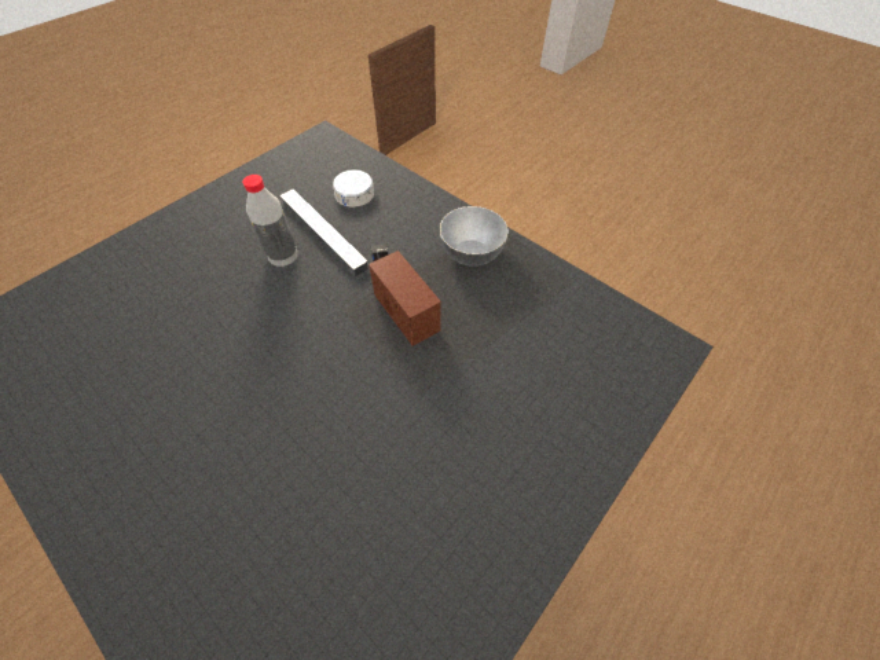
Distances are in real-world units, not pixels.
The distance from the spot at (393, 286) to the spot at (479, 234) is 25.7 centimetres.
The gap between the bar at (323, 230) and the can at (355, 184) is 6.0 centimetres.
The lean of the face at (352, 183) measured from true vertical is 90°.
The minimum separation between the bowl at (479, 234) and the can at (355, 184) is 19.8 centimetres.
